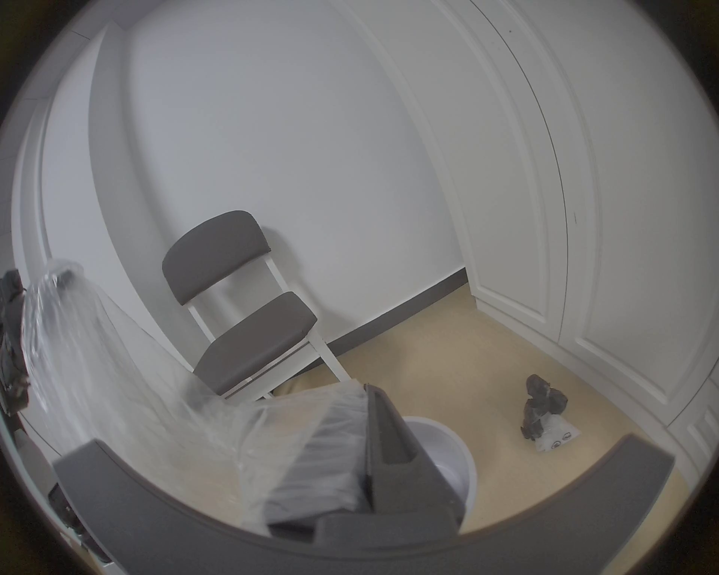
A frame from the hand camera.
[request] Work out whether the spot at (x=355, y=233) or the spot at (x=477, y=340) is the more distant one. Use a full sentence.
[reply] Measured from the camera, the farther of the spot at (x=355, y=233) and the spot at (x=477, y=340) is the spot at (x=355, y=233).
[request] How far away from the viewer does the spot at (x=228, y=253) sit? Answer in cm. Roughly is fine. Use a full sentence.
[reply] From where the picture was taken, the spot at (x=228, y=253) is about 57 centimeters away.
[request] Depth to the spot at (x=191, y=334), please. Answer in cm. Roughly is fine. Use a full sentence.
[reply] The spot at (x=191, y=334) has a depth from the camera of 58 centimeters.
[request] Say the depth of the spot at (x=412, y=208). Answer in cm. Roughly is fine. Tell me briefly.
[reply] The spot at (x=412, y=208) is at a depth of 79 centimeters.
[request] Please report the distance between the lens and the spot at (x=534, y=341). Answer in cm. Roughly is fine. Use a full sentence.
[reply] The camera sees the spot at (x=534, y=341) at a depth of 48 centimeters.
[request] What distance is the spot at (x=206, y=272) from the camera at? Answer in cm. Roughly is fine. Use a full sentence.
[reply] The spot at (x=206, y=272) lies at roughly 55 centimeters from the camera.
[request] Report the point-to-point distance between the spot at (x=534, y=341) and the spot at (x=191, y=334). Answer in cm. Roughly is fine. Use a full sentence.
[reply] Measured point to point, the spot at (x=534, y=341) and the spot at (x=191, y=334) are 122 centimeters apart.
[request] What distance is there between the spot at (x=355, y=233) and the spot at (x=477, y=340)? Answer in cm. Roughly is fine. Use a full sentence.
[reply] As the crow flies, the spot at (x=355, y=233) to the spot at (x=477, y=340) is 63 centimeters.
